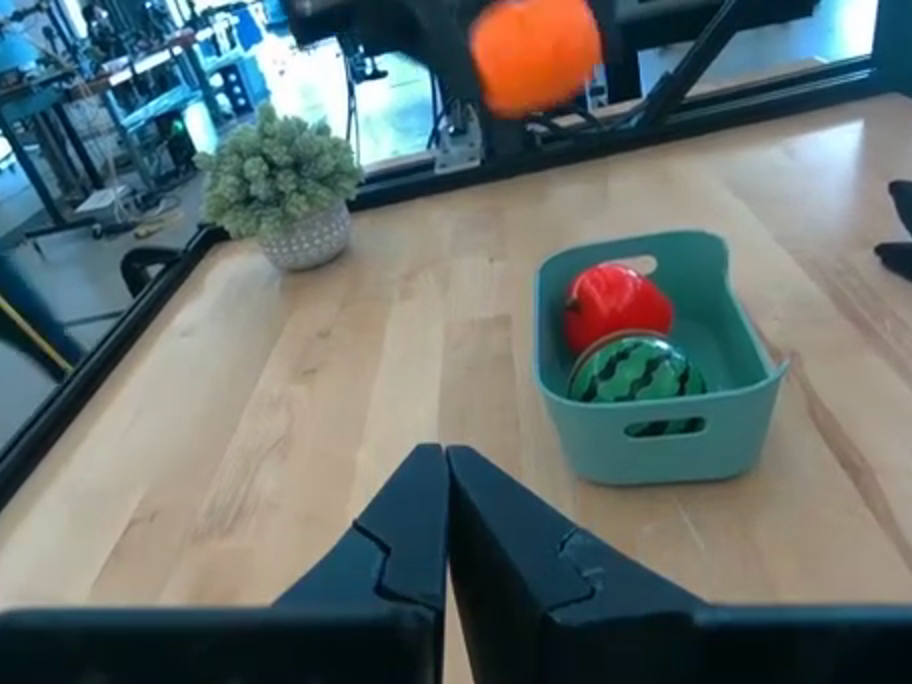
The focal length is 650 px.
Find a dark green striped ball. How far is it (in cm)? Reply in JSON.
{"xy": [631, 369], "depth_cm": 29.1}
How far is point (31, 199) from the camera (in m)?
4.041
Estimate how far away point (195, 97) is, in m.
4.304
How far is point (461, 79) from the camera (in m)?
0.259
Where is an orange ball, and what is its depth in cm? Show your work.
Pixel: (533, 37)
Opposite edges: (475, 59), (601, 59)
Apparent span = 601 - 475 = 126 px
Actual span ~ 4.8 cm
Distance = focal length * actual span / apparent span = 650 * 4.8 / 126 = 24.8 cm
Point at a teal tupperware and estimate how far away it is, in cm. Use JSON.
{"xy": [613, 459], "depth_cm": 29.5}
